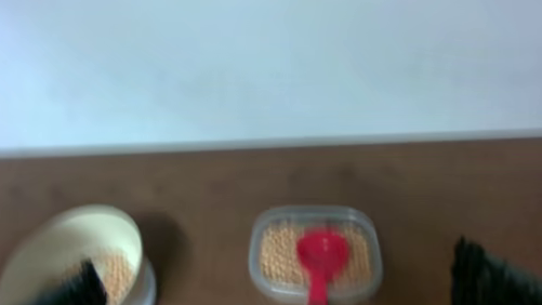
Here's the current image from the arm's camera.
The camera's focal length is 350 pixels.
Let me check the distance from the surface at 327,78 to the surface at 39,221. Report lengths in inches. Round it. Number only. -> 21
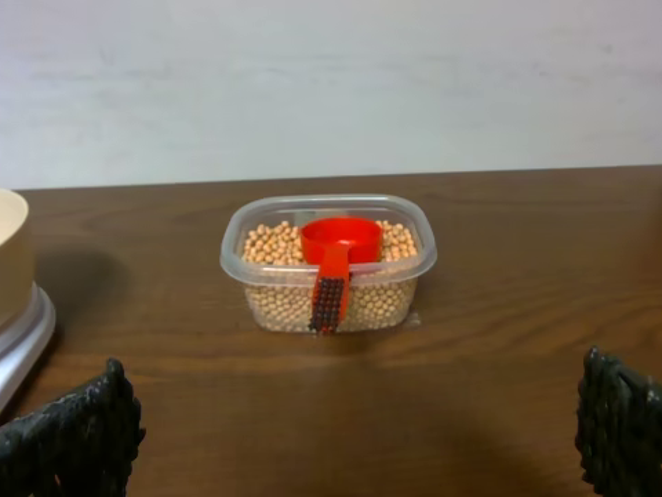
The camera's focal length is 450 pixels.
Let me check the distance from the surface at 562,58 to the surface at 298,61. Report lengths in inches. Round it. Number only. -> 13
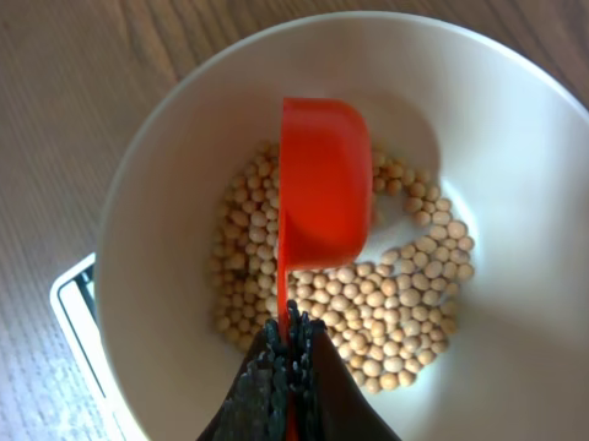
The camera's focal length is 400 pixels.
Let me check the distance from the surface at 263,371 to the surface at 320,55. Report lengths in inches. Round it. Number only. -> 5
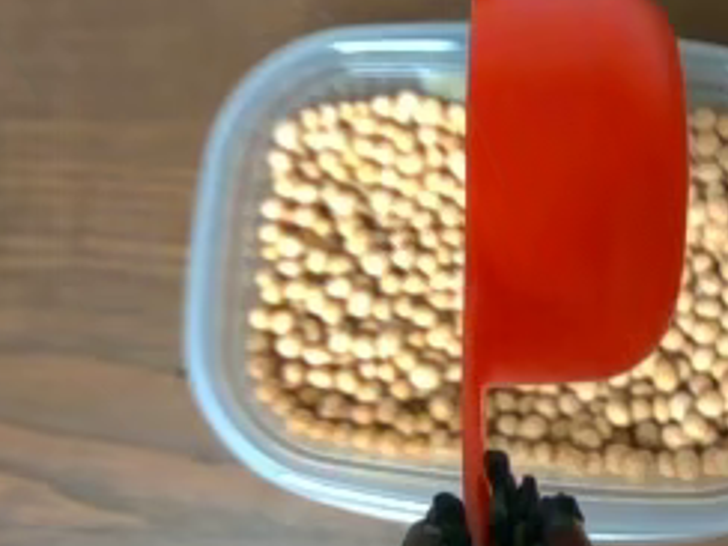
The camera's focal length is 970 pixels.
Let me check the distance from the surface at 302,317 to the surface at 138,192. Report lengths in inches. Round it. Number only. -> 4
